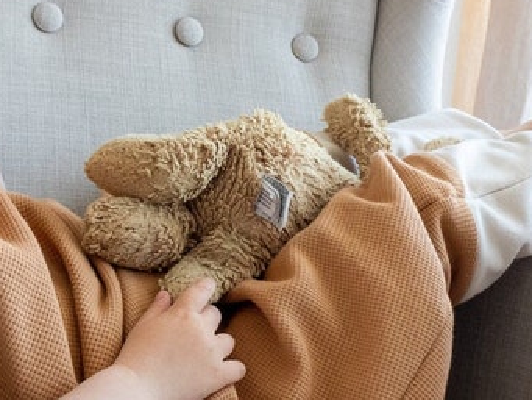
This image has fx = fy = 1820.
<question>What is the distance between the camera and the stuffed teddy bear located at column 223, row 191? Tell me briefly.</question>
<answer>Close to 1.25 m.</answer>
